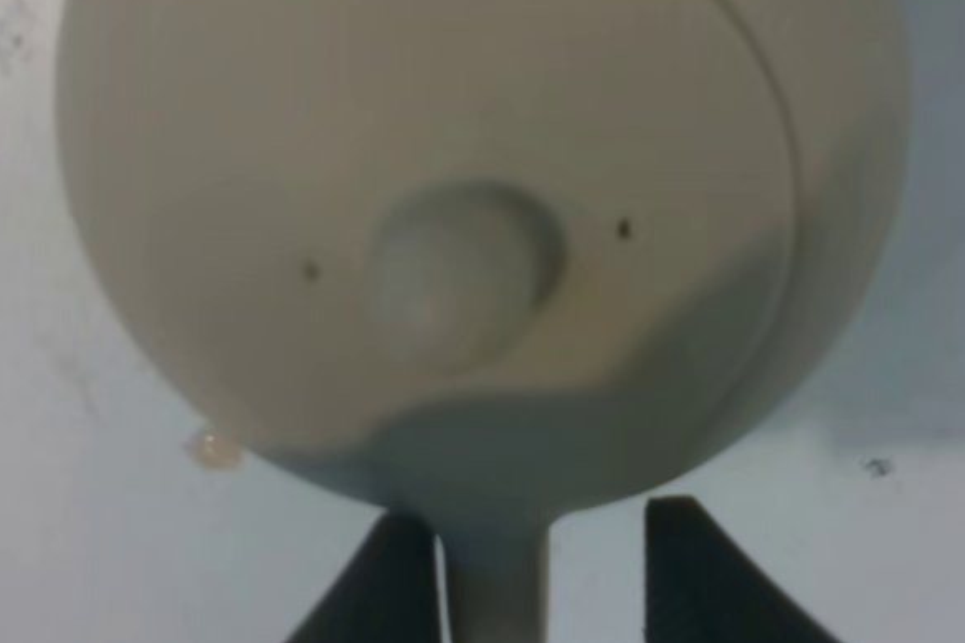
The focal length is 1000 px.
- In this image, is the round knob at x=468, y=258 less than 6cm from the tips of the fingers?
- Yes.
